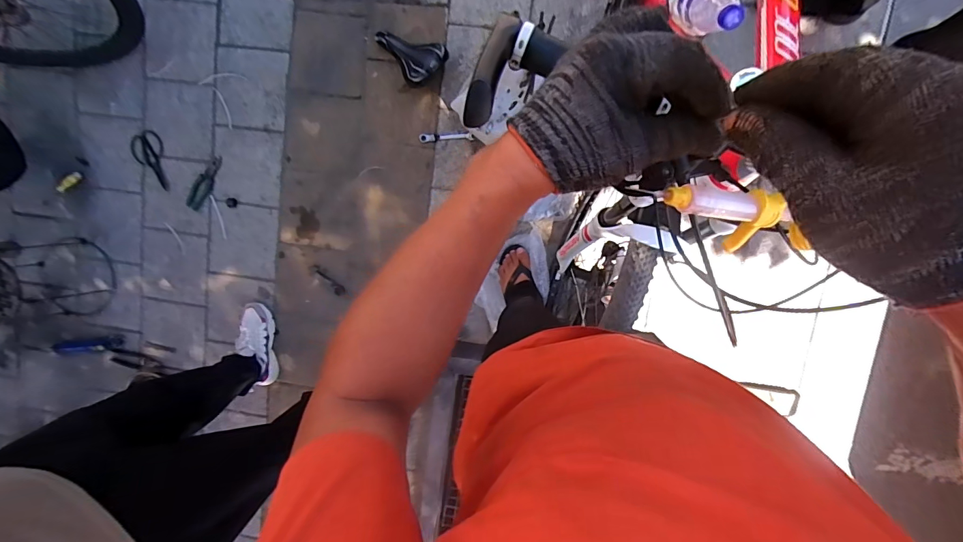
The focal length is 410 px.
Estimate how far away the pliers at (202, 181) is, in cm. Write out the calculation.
Opposite edges: (221, 158), (188, 207)
Real size across the line of sight ≈ 20.2 cm
Size in the image = √((221 − 188)² + (207 − 158)²) = 59 px
Distance = focal length × real size / size in the image = 410 × 20.2 / 59 = 140.4 cm
